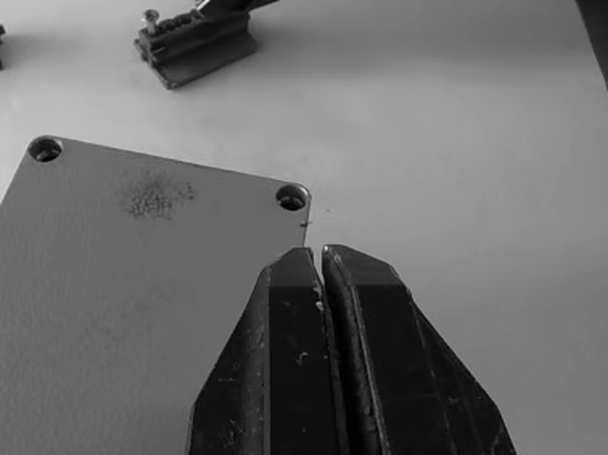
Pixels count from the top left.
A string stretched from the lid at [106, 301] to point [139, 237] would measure 0.7 in.
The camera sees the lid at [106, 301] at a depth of 5.3 in.
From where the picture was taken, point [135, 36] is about 10.1 in away.
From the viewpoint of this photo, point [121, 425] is 4.8 in away.
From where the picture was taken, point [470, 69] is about 10.6 in away.
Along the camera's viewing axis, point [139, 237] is 5.7 in out.
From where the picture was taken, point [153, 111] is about 9.3 in away.
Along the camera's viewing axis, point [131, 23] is 10.2 in out.
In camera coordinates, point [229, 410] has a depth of 2.5 in.
